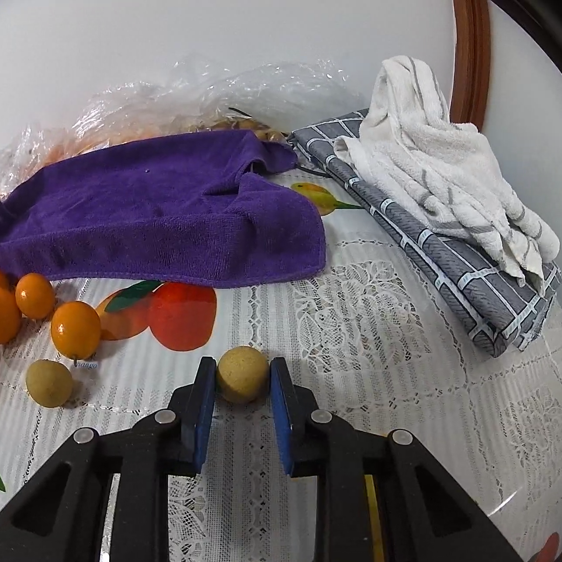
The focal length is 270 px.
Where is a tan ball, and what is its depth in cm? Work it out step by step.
Position in the image: (243, 367)
Opposite edges: (239, 403), (245, 346)
Span in the image = √((245 - 239)² + (403 - 346)²) = 57 px
Actual span ≈ 2.5 cm
Distance = focal length · actual span / span in the image = 270 · 2.5 / 57 = 11.8 cm
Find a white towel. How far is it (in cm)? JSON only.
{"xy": [437, 166], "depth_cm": 15.1}
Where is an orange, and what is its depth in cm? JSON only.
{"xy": [75, 326], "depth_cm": 12.2}
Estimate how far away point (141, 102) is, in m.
0.309
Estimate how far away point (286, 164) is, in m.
0.277
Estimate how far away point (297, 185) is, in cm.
24.9
